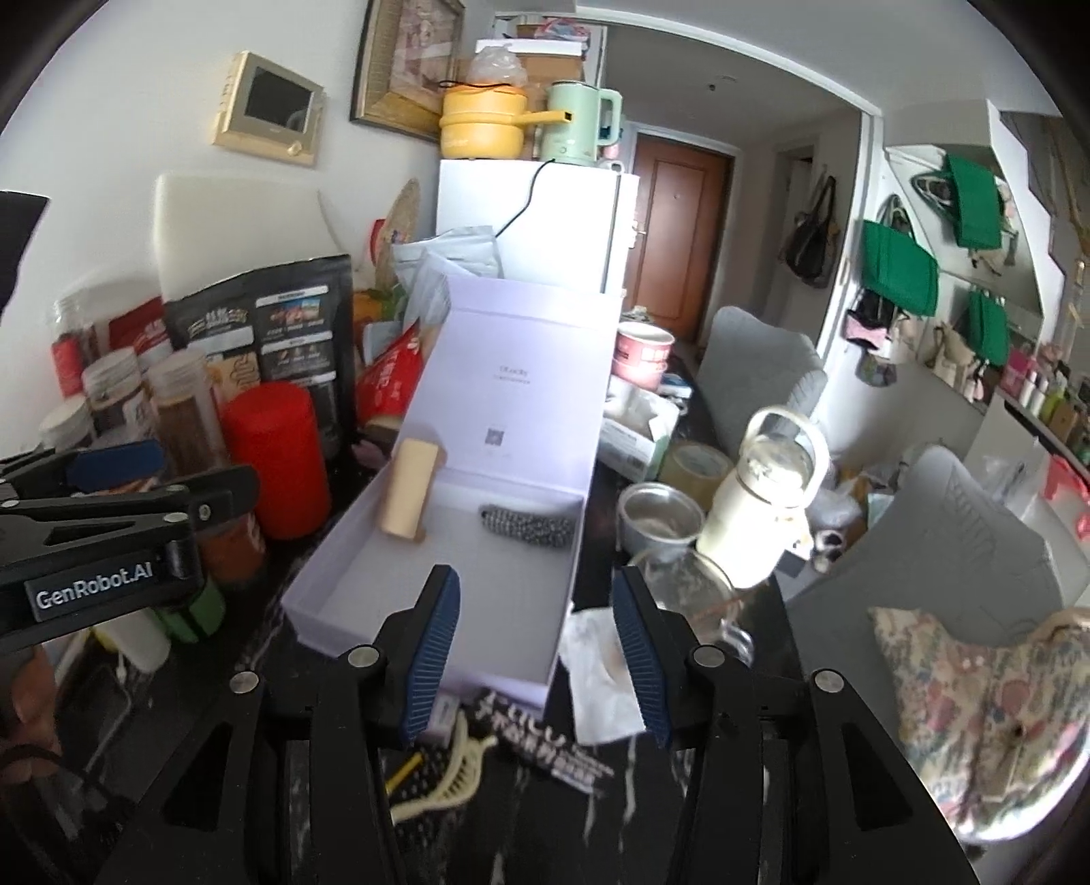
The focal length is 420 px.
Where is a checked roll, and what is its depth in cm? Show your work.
Position in the image: (528, 524)
Endpoints: (481, 520), (573, 535)
Apparent span = √((573 − 481)² + (535 − 520)²) = 93 px
Real span ≈ 9.9 cm
Depth = focal length × real span / apparent span = 420 × 9.9 / 93 = 44.7 cm
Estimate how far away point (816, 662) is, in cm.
42.9
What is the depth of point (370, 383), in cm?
51.0
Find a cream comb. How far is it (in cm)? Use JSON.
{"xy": [447, 777], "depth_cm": 21.7}
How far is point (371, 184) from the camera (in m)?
0.709
